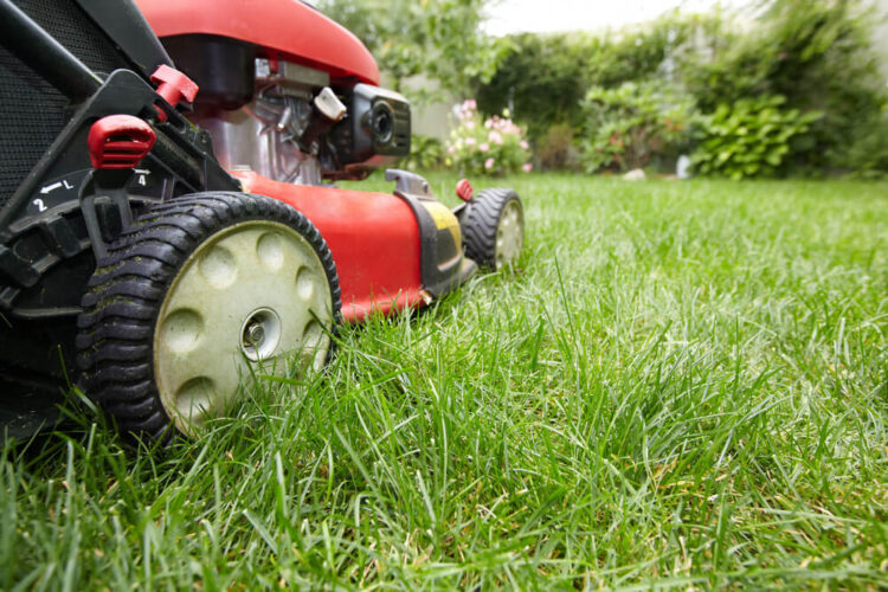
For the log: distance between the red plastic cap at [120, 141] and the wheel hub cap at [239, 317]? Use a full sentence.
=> The actual distance between the red plastic cap at [120, 141] and the wheel hub cap at [239, 317] is close to 14.1 centimetres.
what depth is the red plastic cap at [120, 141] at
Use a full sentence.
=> From the lens, the red plastic cap at [120, 141] is about 40.6 centimetres away.
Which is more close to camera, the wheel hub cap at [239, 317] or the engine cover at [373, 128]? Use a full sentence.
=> When the wheel hub cap at [239, 317] and the engine cover at [373, 128] are compared by distance to the camera, the closer is the wheel hub cap.
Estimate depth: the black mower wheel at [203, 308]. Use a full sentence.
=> The range from the camera to the black mower wheel at [203, 308] is 43.1 centimetres.
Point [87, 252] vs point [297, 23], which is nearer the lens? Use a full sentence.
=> Measured from the camera, the closer of point [87, 252] and point [297, 23] is point [87, 252].
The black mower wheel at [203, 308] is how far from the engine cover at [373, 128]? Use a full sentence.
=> The distance from the engine cover at [373, 128] to the black mower wheel at [203, 308] is 40.5 centimetres.
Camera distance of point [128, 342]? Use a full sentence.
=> Point [128, 342] appears at a camera distance of 38.7 centimetres.
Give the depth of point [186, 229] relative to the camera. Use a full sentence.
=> The photo places point [186, 229] at a depth of 41.0 centimetres.
